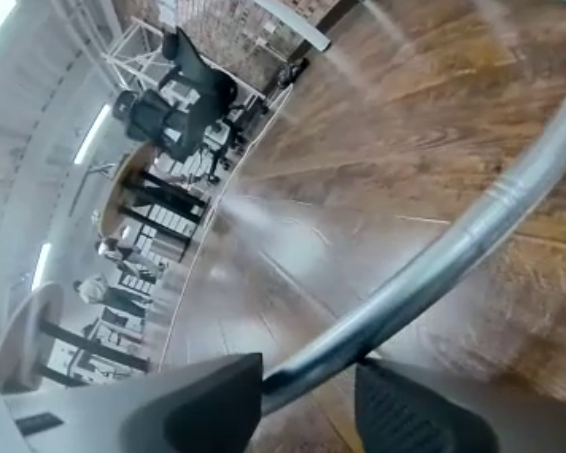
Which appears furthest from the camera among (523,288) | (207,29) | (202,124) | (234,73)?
(234,73)

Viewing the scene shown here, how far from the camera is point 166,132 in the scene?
6.846ft

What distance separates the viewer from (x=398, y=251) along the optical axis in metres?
0.174

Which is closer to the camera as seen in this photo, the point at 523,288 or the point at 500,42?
the point at 523,288

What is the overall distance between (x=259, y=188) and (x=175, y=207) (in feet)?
6.129

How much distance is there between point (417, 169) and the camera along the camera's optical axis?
0.192 metres

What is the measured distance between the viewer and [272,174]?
63.4 centimetres

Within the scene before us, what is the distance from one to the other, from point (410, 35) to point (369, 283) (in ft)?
1.462

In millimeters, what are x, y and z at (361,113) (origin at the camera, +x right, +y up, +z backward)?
(121, 180, -347)

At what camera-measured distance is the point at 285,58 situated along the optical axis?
74.99 inches

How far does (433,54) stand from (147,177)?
234.2cm

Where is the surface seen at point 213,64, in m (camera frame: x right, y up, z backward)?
(-0.851, 1.900, -2.529)

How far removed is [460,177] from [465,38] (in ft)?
0.735

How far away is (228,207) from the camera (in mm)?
1026

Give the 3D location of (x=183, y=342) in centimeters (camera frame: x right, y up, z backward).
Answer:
(-29.9, -33.7, -65.0)

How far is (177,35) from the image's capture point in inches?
58.96

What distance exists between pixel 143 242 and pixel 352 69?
5502 mm

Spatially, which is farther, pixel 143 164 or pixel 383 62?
pixel 143 164

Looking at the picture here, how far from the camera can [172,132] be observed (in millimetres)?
2102

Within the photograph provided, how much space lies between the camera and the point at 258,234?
0.498 metres

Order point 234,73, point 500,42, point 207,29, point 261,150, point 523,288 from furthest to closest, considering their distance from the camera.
point 234,73, point 207,29, point 261,150, point 500,42, point 523,288

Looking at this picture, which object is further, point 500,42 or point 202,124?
point 202,124

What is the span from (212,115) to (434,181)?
1804 millimetres
